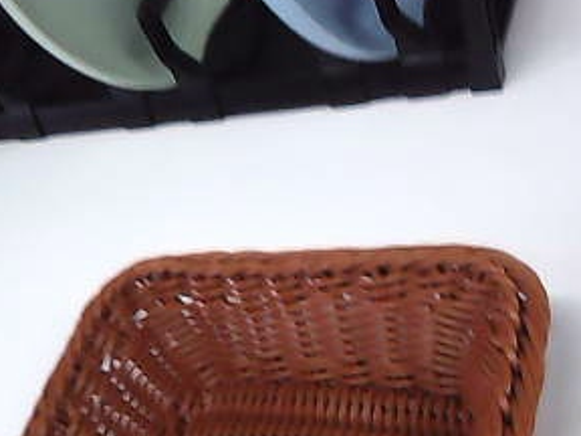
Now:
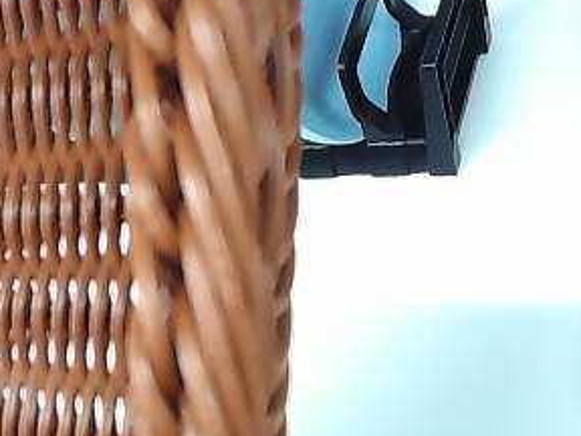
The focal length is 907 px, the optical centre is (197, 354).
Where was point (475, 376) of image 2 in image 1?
hidden
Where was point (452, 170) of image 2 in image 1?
[497, 85]
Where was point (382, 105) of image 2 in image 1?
[418, 21]
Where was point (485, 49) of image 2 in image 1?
out of view
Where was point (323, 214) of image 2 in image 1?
[356, 143]
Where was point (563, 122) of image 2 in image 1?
out of view
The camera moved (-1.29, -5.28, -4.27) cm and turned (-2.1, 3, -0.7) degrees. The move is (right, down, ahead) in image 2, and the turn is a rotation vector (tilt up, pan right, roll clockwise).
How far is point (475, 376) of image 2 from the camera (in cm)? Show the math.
Match in image 1: hidden, so can't triangulate
Depth ≈ 45.6 cm
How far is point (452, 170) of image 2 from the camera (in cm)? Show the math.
Match in image 1: (497, 85)
Lens distortion: small
Corrected for the turn = (497, 85) rotated by (2.1, -3, 0.7) degrees = (452, 56)
Parallax in y = 56 - 170 = -114 px
Pixels from centre = 56 - 354 = -298 px
Depth = (focal length · move down - pixels from centre · move ahead) / parallax = (907 · (-5.28) - (-298) · (-4.27)) / (-114) = (-4788.96 - 1272.46) / (-114) = -6061.42 / (-114) = 53.2 cm
